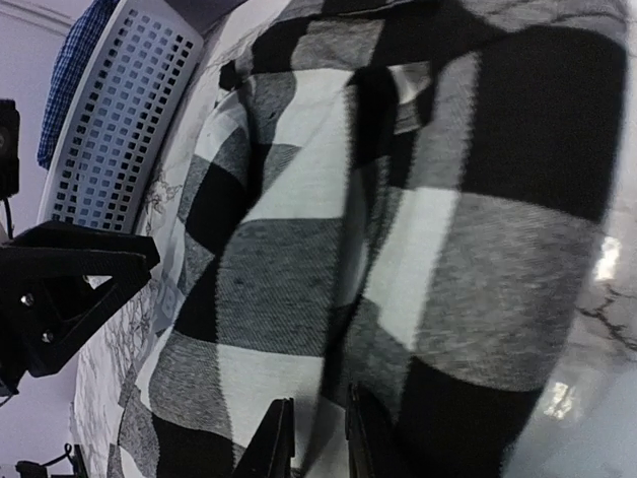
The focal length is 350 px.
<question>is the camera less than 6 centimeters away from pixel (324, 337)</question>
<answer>No.</answer>
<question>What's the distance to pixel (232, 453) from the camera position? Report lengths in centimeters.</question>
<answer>Estimated at 10.4 centimeters.</answer>
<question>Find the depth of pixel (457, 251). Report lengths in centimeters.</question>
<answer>I'd estimate 9.2 centimeters.</answer>
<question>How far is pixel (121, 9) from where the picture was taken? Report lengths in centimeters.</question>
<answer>It's roughly 22.0 centimeters from the lens.</answer>
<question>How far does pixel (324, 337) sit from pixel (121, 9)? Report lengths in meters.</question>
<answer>Around 0.306 meters, point to point.</answer>
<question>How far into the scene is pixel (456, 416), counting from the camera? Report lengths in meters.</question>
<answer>Estimated at 0.082 meters.</answer>
